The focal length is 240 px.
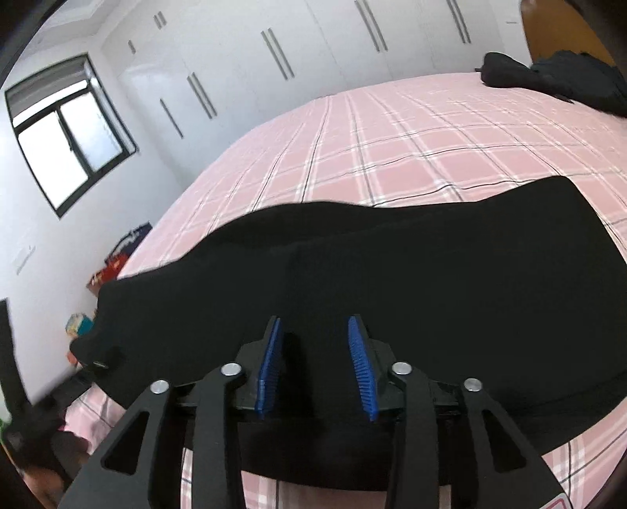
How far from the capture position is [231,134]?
1.903 m

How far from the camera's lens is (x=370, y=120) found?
0.504 meters

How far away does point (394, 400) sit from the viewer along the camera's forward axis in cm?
6.9

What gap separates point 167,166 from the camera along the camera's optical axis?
2.103 m

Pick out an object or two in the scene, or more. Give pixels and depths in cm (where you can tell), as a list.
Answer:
- window (65, 134)
- bed (392, 136): 39.1 cm
- pants (431, 282)

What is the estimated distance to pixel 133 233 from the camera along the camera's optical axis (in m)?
1.484

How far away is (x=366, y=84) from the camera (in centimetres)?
151.7

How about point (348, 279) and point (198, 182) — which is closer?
point (348, 279)

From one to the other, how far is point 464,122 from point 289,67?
175.3 centimetres

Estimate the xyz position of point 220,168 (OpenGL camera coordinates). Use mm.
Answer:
(-304, 304, -702)

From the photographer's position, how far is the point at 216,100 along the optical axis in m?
1.667

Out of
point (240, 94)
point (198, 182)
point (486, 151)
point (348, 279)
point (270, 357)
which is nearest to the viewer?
point (270, 357)

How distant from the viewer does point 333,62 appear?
1.411m

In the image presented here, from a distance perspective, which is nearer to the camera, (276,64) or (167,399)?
(167,399)

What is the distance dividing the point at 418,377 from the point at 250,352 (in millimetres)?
67

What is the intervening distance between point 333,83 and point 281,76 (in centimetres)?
41.3

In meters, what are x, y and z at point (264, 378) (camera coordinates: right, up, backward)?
(-0.018, -0.042, -0.081)

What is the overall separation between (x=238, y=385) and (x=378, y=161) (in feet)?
1.142
